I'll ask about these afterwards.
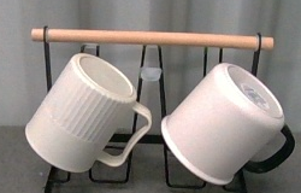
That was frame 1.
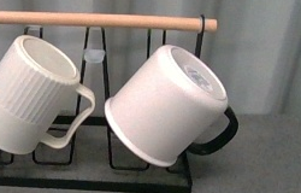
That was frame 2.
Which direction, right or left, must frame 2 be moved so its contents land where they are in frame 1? right
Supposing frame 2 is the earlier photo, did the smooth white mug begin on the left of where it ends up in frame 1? yes
